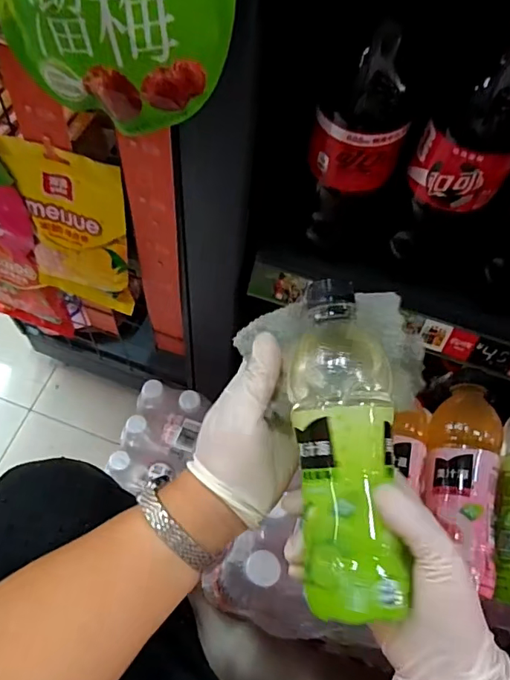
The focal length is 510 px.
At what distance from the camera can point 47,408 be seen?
98.0cm

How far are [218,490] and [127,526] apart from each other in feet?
0.21

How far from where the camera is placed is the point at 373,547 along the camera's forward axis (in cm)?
29.3

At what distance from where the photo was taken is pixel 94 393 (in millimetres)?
1024

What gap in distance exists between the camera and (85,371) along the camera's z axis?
101.6cm

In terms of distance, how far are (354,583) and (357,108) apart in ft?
1.16

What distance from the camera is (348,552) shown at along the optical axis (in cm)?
28.7

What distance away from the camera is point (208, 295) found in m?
0.62

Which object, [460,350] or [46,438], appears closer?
[460,350]

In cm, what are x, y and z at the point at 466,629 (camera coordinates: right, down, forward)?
(11.5, 15.9, 27.0)

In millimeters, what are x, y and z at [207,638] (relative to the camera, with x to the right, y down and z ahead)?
(-79, 493, 782)

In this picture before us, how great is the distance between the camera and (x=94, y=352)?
0.89 metres

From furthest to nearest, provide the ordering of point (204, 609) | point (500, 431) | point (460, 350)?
1. point (204, 609)
2. point (460, 350)
3. point (500, 431)

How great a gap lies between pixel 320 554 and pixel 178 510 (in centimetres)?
9.0

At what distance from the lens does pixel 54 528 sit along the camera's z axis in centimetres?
35.2

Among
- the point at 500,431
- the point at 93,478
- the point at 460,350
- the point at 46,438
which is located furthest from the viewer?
the point at 46,438

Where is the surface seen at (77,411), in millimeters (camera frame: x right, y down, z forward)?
(-363, 147, 1009)

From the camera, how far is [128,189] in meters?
0.52

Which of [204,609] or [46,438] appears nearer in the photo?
[204,609]

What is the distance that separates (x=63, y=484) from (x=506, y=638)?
466mm

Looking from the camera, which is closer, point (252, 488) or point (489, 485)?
point (252, 488)

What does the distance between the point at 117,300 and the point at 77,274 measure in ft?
0.19

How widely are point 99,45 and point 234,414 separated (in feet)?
0.82
